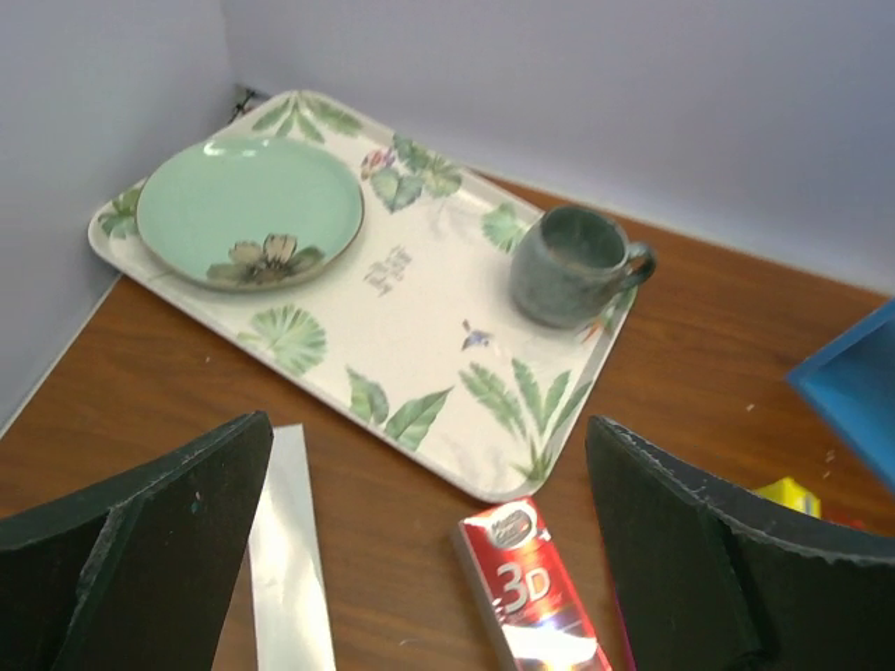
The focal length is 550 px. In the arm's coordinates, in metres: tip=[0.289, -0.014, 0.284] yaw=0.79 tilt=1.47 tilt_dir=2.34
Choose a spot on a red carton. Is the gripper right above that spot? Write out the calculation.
Red carton: at (539, 625)
Spot straight below the gripper: (365, 606)
Error right in the picture: about 0.107 m
Error up in the picture: about -0.015 m
Picture right, in the arm's axes = (cos(yaw), sin(yaw)) = (cos(0.79), sin(0.79)) = (0.704, 0.710)
Picture up, in the arm's axes = (-sin(yaw), cos(yaw)) = (-0.710, 0.704)
Move = error right * picture right + error up * picture up = 0.107 * (0.704, 0.710) + (-0.015) * (-0.710, 0.704) = (0.086, 0.065) m
Goal = tip + move = (0.289, -0.014) + (0.086, 0.065) = (0.375, 0.051) m
Distance to move = sqrt(0.086^2 + 0.065^2) = 0.108 m
Lined up (within 0.02 m)? 0.108 >= 0.02, so no
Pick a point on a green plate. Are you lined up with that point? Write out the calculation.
Green plate: at (244, 213)
Spot straight below the gripper: (365, 606)
Error right in the picture: about -0.142 m
Error up in the picture: about 0.325 m
Picture right, in the arm's axes = (cos(yaw), sin(yaw)) = (cos(0.79), sin(0.79)) = (0.704, 0.710)
Picture up, in the arm's axes = (-sin(yaw), cos(yaw)) = (-0.710, 0.704)
Move = error right * picture right + error up * picture up = -0.142 * (0.704, 0.710) + 0.325 * (-0.710, 0.704) = (-0.331, 0.128) m
Goal = tip + move = (0.289, -0.014) + (-0.331, 0.128) = (-0.042, 0.114) m
Distance to move = sqrt((-0.331)^2 + 0.128^2) = 0.355 m
Lined up (within 0.02 m)? 0.355 >= 0.02, so no
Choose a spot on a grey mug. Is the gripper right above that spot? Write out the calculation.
Grey mug: at (554, 287)
Spot straight below the gripper: (365, 606)
Error right in the picture: about 0.133 m
Error up in the picture: about 0.236 m
Picture right, in the arm's axes = (cos(yaw), sin(yaw)) = (cos(0.79), sin(0.79)) = (0.704, 0.710)
Picture up, in the arm's axes = (-sin(yaw), cos(yaw)) = (-0.710, 0.704)
Move = error right * picture right + error up * picture up = 0.133 * (0.704, 0.710) + 0.236 * (-0.710, 0.704) = (-0.074, 0.261) m
Goal = tip + move = (0.289, -0.014) + (-0.074, 0.261) = (0.215, 0.247) m
Distance to move = sqrt((-0.074)^2 + 0.261^2) = 0.271 m
Lined up (within 0.02 m)? 0.271 >= 0.02, so no
